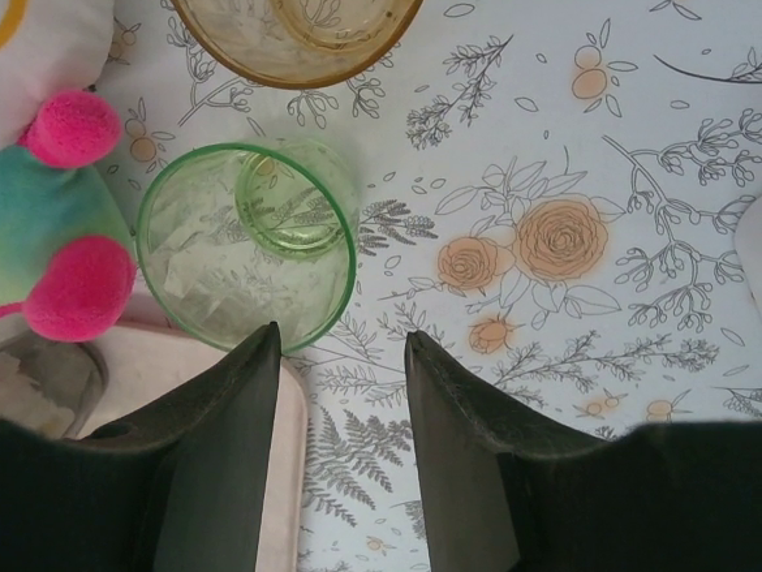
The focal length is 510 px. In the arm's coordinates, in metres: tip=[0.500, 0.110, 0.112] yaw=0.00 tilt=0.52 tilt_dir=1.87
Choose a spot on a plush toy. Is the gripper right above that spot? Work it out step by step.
Plush toy: at (7, 158)
Spot straight below the gripper: (380, 239)
Error right in the picture: about -0.131 m
Error up in the picture: about 0.043 m
Picture right, in the arm's axes = (cos(yaw), sin(yaw)) = (cos(0.00), sin(0.00)) = (1.000, 0.000)
Picture up, in the arm's axes = (-sin(yaw), cos(yaw)) = (0.000, 1.000)
Move = error right * picture right + error up * picture up = -0.131 * (1.000, 0.000) + 0.043 * (0.000, 1.000) = (-0.131, 0.043) m
Target = tip + move = (0.500, 0.110) + (-0.131, 0.043) = (0.369, 0.153) m
Distance to move = sqrt((-0.131)^2 + 0.043^2) = 0.138 m
Lined up (within 0.02 m)? 0.138 >= 0.02, so no
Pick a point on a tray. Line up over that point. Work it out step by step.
Tray: at (164, 360)
Spot straight below the gripper: (380, 239)
Error right in the picture: about -0.115 m
Error up in the picture: about -0.074 m
Picture right, in the arm's axes = (cos(yaw), sin(yaw)) = (cos(0.00), sin(0.00)) = (1.000, 0.000)
Picture up, in the arm's axes = (-sin(yaw), cos(yaw)) = (0.000, 1.000)
Move = error right * picture right + error up * picture up = -0.115 * (1.000, 0.000) + (-0.074) * (0.000, 1.000) = (-0.115, -0.074) m
Target = tip + move = (0.500, 0.110) + (-0.115, -0.074) = (0.385, 0.036) m
Distance to move = sqrt((-0.115)^2 + (-0.074)^2) = 0.137 m
Lined up before the move (within 0.02 m)? 0.137 >= 0.02, so no
